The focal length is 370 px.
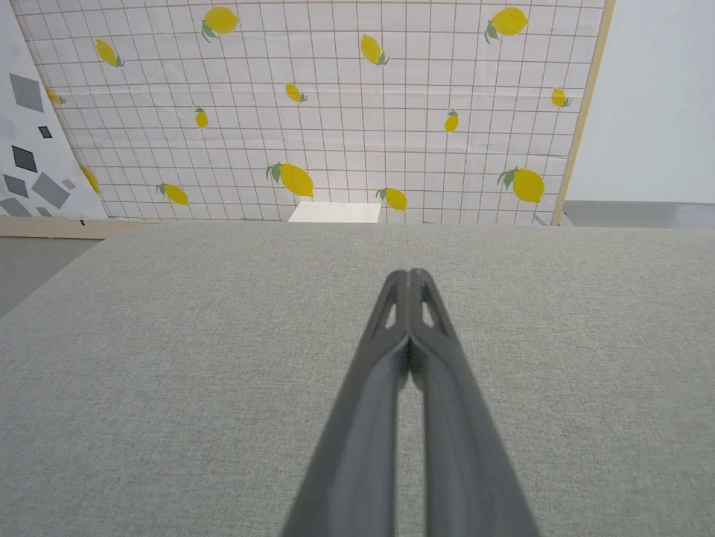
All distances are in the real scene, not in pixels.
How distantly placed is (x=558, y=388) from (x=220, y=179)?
96.4 cm

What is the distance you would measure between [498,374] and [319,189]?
802 millimetres

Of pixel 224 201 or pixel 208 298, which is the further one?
pixel 224 201

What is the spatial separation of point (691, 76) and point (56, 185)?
1.737 metres

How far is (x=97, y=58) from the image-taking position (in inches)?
33.54

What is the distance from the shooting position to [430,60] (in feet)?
2.475

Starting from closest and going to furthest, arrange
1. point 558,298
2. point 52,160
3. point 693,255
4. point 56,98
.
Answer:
point 558,298 < point 693,255 < point 56,98 < point 52,160

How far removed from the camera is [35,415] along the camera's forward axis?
0.872ft

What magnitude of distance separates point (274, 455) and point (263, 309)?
13.6cm

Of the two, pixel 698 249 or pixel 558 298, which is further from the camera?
pixel 698 249

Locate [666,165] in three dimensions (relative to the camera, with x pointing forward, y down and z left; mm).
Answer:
(955, -299, -899)

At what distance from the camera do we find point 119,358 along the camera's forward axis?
30.2 cm

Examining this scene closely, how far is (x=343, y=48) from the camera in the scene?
0.767 meters

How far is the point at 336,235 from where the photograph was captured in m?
0.434

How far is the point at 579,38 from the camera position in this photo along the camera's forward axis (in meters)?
0.684

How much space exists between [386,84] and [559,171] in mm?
472

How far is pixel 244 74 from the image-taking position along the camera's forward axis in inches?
32.64

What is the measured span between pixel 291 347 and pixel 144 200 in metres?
0.992

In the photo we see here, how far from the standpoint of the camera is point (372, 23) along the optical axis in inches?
28.74

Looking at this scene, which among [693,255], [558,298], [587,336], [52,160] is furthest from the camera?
[52,160]

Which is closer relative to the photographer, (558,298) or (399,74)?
(558,298)

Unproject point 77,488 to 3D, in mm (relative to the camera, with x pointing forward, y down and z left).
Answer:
(221, 125, 160)

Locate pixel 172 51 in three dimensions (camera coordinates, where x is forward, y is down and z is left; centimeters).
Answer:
(82.1, -47.9, 40.8)
